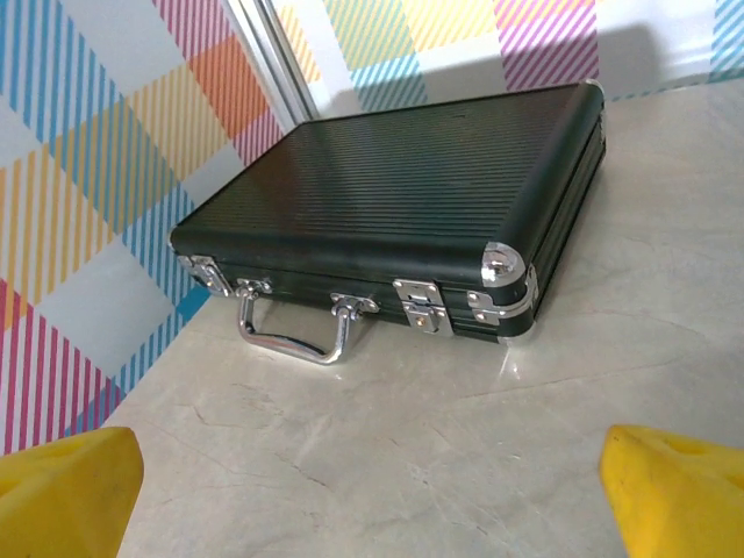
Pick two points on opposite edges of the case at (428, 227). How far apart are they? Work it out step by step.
True size: about 30.0 cm
Edge pixels: (184, 264), (581, 205)
Size in the image = sqrt((581 - 184)^2 + (264 - 205)^2) = 401 px
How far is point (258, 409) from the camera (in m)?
0.280
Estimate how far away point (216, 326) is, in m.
0.366
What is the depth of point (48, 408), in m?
0.346
